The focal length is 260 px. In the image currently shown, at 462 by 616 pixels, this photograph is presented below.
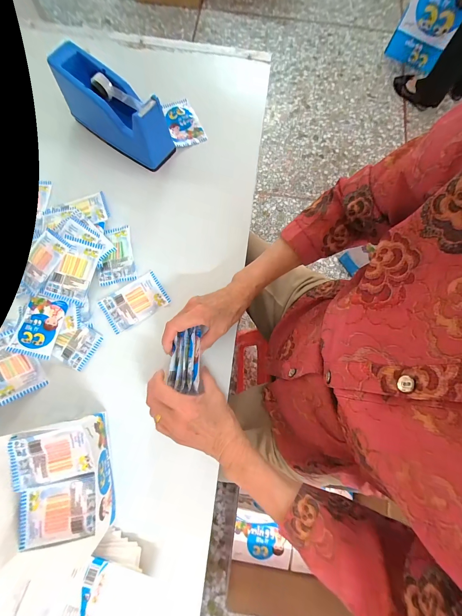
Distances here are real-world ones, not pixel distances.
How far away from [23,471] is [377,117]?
209.9 cm

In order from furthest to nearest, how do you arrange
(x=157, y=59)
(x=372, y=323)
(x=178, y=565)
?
(x=157, y=59) > (x=178, y=565) > (x=372, y=323)

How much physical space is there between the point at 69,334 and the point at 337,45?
2439mm

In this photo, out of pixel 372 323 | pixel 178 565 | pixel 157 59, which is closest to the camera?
pixel 372 323

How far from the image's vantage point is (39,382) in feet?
1.296

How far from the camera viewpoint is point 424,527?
0.594 feet

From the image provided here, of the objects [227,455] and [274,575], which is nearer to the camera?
[227,455]

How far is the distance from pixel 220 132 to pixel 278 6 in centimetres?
203.7

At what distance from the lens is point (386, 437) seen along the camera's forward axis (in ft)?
0.716

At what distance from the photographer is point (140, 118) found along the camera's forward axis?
408 mm

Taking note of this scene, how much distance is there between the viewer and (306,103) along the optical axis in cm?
150.2

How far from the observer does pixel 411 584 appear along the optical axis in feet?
0.696

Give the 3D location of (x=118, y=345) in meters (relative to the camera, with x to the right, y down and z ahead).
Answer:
(-0.183, 0.061, 0.416)

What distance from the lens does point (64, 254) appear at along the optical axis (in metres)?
0.413

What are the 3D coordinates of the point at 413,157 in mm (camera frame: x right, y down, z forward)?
(165, -136, 232)

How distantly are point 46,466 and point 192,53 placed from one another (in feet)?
2.662

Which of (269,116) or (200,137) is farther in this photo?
(269,116)

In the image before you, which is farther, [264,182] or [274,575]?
[264,182]

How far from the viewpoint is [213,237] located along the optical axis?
2.108 ft

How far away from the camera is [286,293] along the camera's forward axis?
0.543 metres

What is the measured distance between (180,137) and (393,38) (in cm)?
210.7

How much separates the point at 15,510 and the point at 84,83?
630 mm

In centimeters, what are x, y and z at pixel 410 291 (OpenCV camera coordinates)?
(16.1, -1.5, 23.0)
